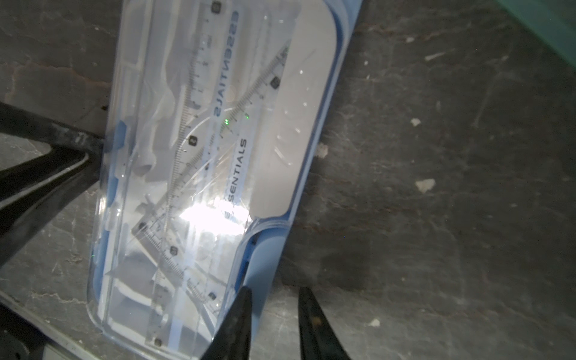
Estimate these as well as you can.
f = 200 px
range the spot at pixel (54,27) to the spot at pixel (367,348) (millimetres)	257
camera range to the spot at pixel (320,201) (millimetres)	105
range to the spot at pixel (93,240) (millimetres)	131
the spot at pixel (199,319) depth from viewpoint (millimetres)	108
measured distance the spot at pixel (320,201) to the spot at pixel (93,240) (millimetres)	146
the spot at pixel (54,27) z-depth (millimetres)	125
the spot at pixel (411,257) distance from lens (millimetres)	100
the spot at pixel (73,319) distance from lens (millimetres)	156
